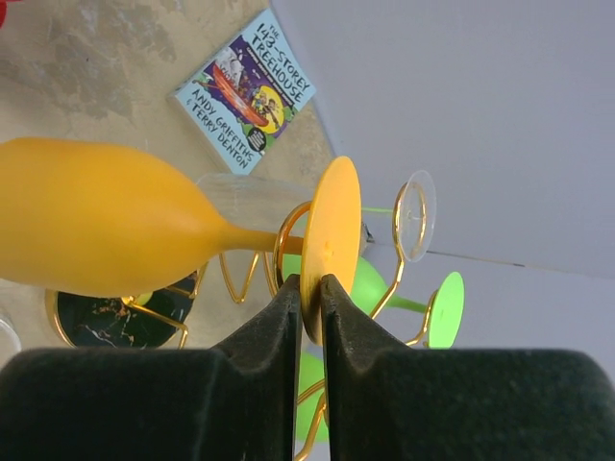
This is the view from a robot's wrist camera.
(1) Please report the distance between the lens and the spot at (480, 403). Report lengths in m. Roughly is fine. Return JSON.
Solution: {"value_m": 0.03}
(2) How far off is the spot at (48, 16) from whoever took this picture (m)? Roughly is fine. Return JSON.
Solution: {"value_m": 0.32}
(3) Which one's nearer, the spot at (90, 207) or the spot at (489, 275)? Return JSON.
Solution: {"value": "spot at (90, 207)"}
(4) Distance of the spot at (19, 189) from the lens (m)? Roughly is fine. Return JSON.
Solution: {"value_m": 0.16}
